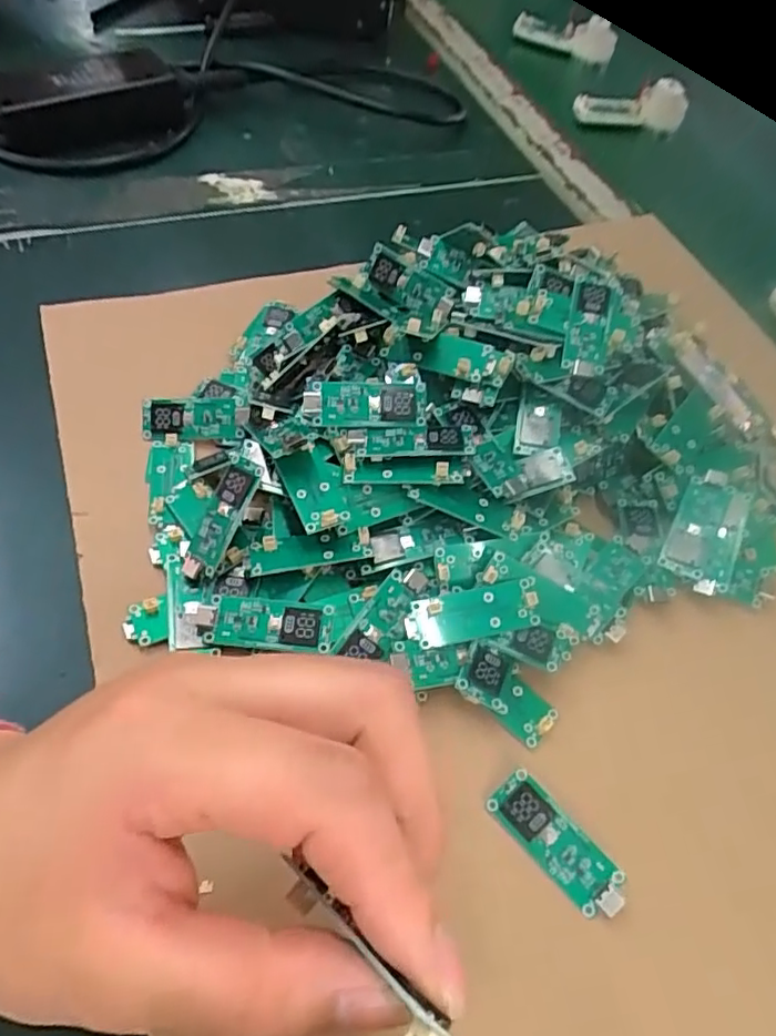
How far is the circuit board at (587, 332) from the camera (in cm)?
29.5
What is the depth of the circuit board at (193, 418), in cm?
30.5
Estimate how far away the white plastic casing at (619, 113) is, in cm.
55.3
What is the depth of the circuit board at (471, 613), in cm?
25.4
